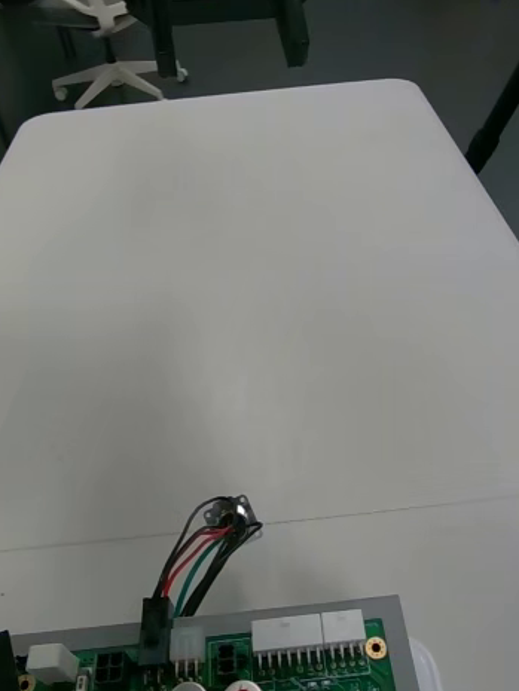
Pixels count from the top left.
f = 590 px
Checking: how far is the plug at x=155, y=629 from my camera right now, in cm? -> approximately 25.8 cm
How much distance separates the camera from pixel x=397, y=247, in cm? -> approximately 71.5 cm
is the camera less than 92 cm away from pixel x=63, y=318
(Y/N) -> Y
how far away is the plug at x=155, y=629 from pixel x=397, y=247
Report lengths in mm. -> approximately 563 mm
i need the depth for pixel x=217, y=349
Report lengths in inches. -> approximately 23.8 in
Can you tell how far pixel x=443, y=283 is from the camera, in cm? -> approximately 65.6 cm
